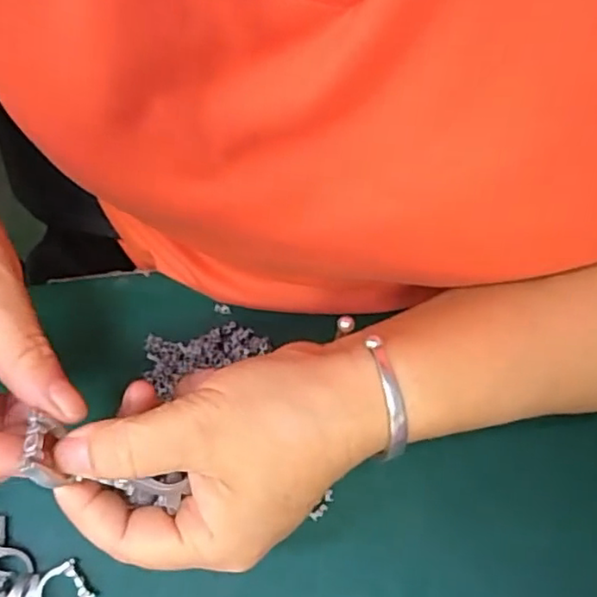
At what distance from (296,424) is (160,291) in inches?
6.10

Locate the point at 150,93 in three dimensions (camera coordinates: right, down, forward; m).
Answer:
(-0.047, -0.061, 0.203)

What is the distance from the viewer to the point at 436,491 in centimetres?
28.1

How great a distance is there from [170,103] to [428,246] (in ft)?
0.322

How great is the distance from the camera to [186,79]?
20.0cm

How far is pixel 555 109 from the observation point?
0.176m

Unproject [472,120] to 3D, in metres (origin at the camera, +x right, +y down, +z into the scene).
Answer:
(0.049, -0.048, 0.186)

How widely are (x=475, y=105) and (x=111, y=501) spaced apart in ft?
0.553

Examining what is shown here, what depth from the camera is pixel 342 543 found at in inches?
10.64

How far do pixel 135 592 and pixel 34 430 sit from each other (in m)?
0.115

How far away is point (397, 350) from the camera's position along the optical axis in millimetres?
210

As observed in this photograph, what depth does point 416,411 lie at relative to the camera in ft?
0.675

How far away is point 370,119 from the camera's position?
19.7 cm

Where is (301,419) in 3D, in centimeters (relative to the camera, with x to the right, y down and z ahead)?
(0.1, 4.0, 19.1)

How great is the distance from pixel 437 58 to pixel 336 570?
0.208 metres

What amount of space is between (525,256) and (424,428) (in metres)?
0.070

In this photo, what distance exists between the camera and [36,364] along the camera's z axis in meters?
0.204

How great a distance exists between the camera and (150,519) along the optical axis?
7.81 inches
